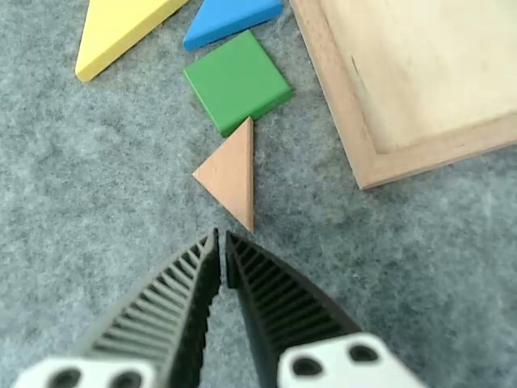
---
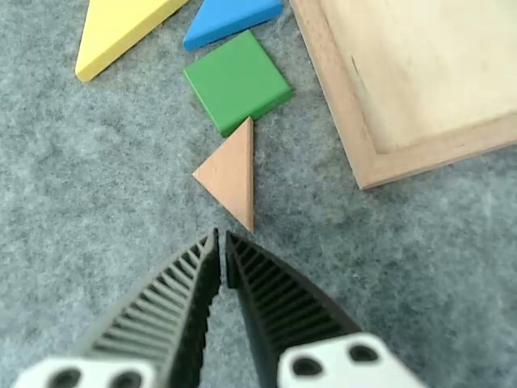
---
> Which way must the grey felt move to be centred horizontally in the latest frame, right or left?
left
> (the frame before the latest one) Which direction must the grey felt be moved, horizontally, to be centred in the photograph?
left
